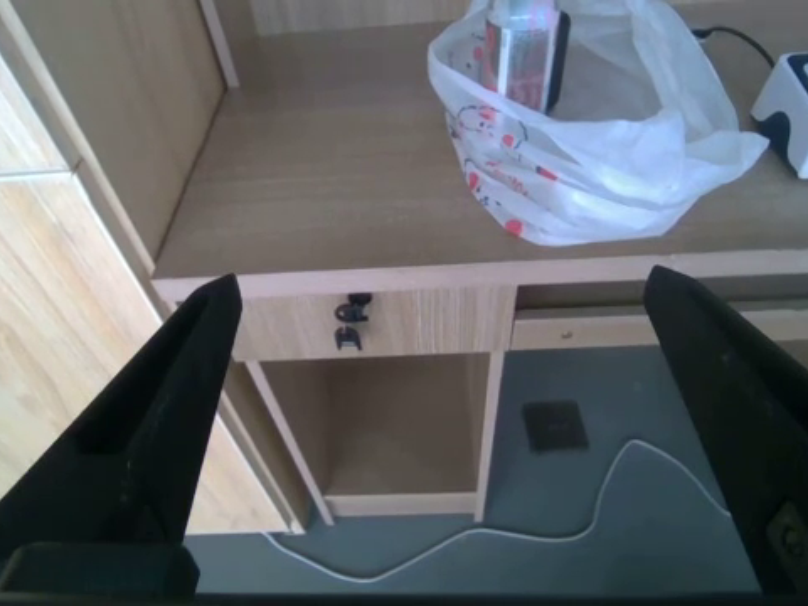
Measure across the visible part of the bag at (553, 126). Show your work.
Actual size ≈ 23.2 cm
Edge pixels: (468, 184), (691, 33)
Size in the image = √((691 - 468)² + (184 - 33)²) = 269 px
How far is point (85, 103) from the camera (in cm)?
37.4
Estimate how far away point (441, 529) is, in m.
0.964
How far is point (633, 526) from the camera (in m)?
0.960
